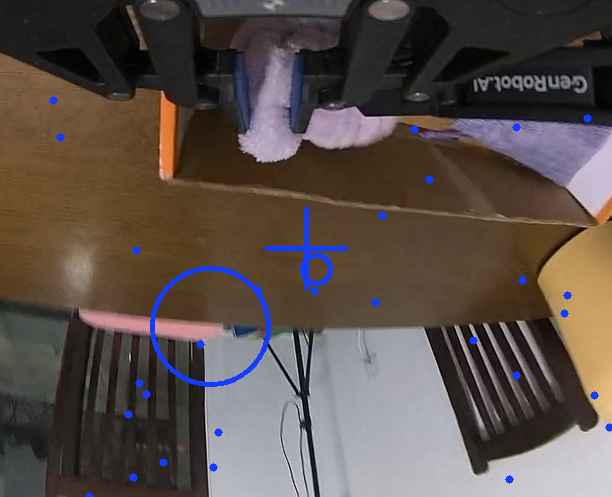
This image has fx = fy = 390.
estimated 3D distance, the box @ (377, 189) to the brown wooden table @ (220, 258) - 0.169 metres.
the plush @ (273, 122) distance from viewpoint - 0.126 metres.
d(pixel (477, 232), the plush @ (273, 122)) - 0.288 metres.
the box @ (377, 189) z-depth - 0.194 metres.
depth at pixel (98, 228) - 0.270 metres.
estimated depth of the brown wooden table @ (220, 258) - 0.320 metres.
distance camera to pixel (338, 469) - 1.523 metres.
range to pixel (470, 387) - 0.915 metres.
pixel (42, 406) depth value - 1.378 metres.
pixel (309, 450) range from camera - 1.381 metres.
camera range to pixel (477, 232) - 0.350 metres.
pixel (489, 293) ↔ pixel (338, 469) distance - 1.407 metres.
